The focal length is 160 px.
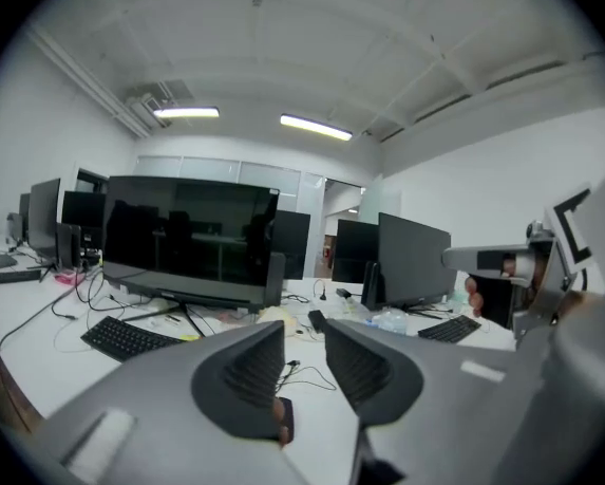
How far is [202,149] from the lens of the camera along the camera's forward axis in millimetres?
2494

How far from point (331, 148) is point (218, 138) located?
7.366ft

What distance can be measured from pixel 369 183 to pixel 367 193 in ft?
1.61

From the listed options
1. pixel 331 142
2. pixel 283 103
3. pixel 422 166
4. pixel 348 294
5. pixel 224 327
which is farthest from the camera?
pixel 331 142

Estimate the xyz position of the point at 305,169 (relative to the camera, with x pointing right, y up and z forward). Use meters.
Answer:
(0.058, 1.409, 2.914)

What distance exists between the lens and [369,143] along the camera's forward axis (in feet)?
10.36

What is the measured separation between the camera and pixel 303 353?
1.314 ft

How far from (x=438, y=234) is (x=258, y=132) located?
10.776 ft

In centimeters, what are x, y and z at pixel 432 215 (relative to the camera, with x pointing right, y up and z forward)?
(182.0, 39.3, 184.5)

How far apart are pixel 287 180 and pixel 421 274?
272.7 centimetres

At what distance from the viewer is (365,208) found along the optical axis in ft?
9.68

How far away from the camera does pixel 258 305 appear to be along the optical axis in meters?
0.45

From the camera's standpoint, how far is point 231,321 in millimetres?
507

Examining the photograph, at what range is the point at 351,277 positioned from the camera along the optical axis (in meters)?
0.87

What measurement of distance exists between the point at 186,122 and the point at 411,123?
437.2cm

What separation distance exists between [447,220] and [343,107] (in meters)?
2.56

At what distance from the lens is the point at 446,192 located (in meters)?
1.64

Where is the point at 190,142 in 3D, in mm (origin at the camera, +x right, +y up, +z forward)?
(-2172, 1949, 2430)

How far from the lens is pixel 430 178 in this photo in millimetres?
1900

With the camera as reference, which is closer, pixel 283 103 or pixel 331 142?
pixel 283 103

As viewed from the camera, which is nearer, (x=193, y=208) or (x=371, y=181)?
(x=193, y=208)

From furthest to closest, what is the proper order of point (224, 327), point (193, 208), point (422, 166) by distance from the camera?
point (422, 166)
point (224, 327)
point (193, 208)

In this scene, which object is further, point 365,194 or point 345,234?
point 365,194
